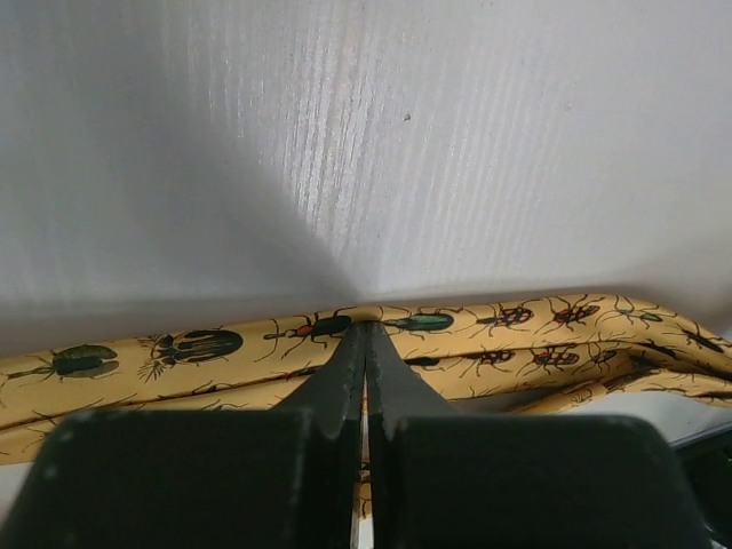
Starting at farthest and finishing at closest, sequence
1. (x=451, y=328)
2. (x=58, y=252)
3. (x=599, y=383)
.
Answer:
(x=599, y=383) → (x=451, y=328) → (x=58, y=252)

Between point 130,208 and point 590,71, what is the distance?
0.419ft

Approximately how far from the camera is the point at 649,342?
19.7 centimetres

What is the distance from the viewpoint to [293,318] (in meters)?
0.130

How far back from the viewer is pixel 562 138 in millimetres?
135

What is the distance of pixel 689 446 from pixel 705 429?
0.062 feet

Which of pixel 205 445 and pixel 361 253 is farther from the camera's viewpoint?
pixel 361 253

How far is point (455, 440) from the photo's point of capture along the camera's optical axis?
0.103 feet

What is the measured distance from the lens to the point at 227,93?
9.4 cm

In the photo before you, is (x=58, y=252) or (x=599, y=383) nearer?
(x=58, y=252)

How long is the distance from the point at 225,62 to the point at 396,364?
0.075 metres

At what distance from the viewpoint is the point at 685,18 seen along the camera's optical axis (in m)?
0.129

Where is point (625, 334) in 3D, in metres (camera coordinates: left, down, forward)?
(-0.113, 0.027, 0.191)

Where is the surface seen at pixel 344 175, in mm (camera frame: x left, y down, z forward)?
(6, -25, 114)

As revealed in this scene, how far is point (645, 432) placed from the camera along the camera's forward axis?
0.032m

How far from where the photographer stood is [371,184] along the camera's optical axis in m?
0.118

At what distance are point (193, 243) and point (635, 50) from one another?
0.136 m

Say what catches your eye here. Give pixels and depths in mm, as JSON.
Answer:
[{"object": "yellow fabric", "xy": [503, 332], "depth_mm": 165}]
